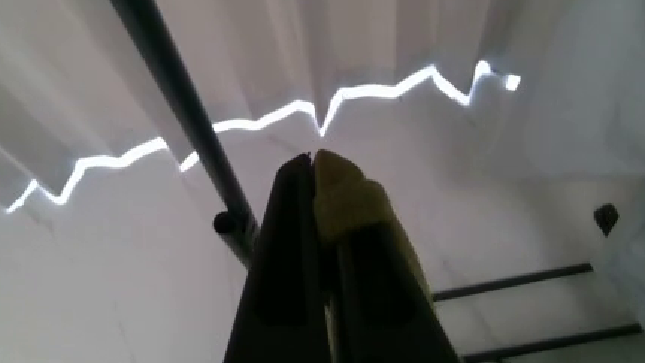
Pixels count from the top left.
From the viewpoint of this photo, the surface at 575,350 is 107 cm away.
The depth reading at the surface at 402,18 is 120 cm.
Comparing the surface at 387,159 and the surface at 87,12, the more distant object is the surface at 387,159.
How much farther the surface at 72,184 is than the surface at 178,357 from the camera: 25 cm.
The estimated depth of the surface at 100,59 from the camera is 106 cm.
